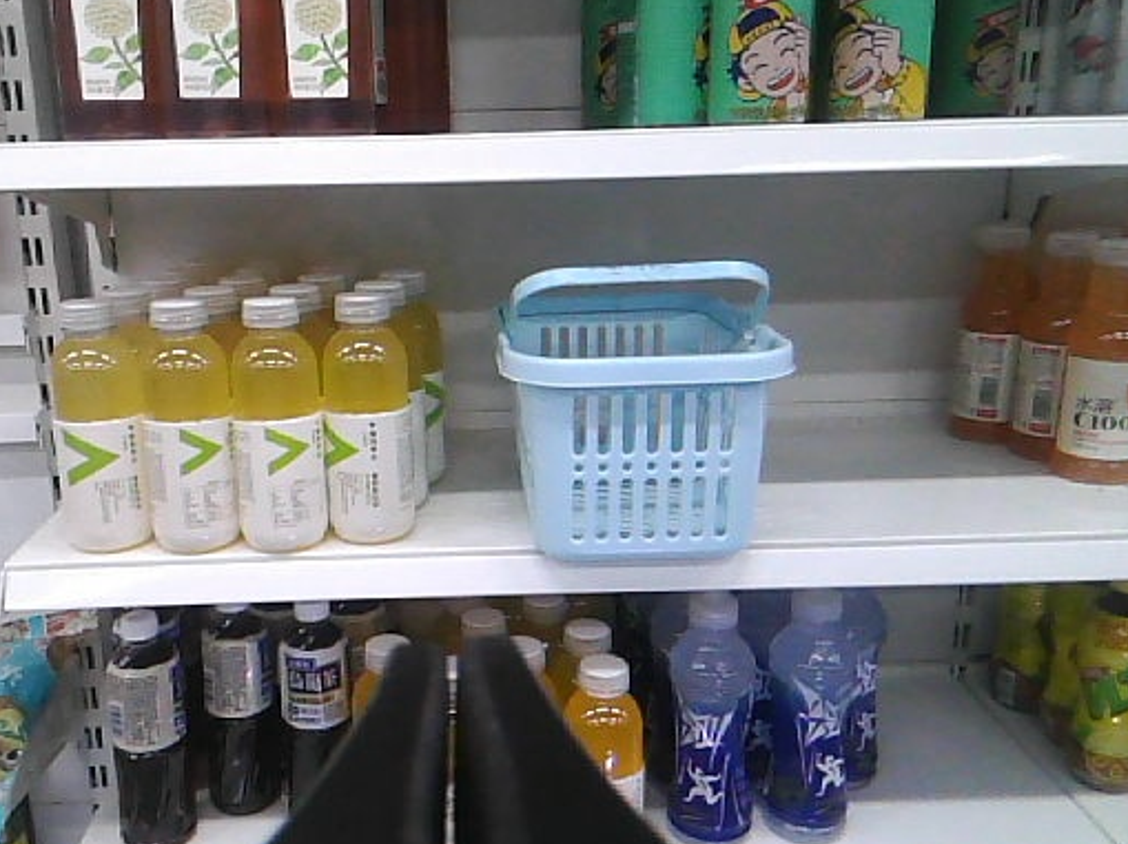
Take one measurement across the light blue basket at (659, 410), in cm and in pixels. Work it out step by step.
Actual span ≈ 16.5 cm
Edges: (517, 416), (765, 407)
Span in the image = √((765 - 517)² + (416 - 407)²) = 248 px
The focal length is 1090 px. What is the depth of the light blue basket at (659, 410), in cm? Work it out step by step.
Distance = focal length · actual span / span in the image = 1090 · 16.5 / 248 = 72.5 cm
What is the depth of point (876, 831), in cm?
94.4
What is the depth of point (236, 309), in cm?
83.9
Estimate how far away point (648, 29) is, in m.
0.787
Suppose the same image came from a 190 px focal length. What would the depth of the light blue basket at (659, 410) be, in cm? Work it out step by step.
Distance = focal length · actual span / span in the image = 190 · 16.5 / 248 = 12.6 cm
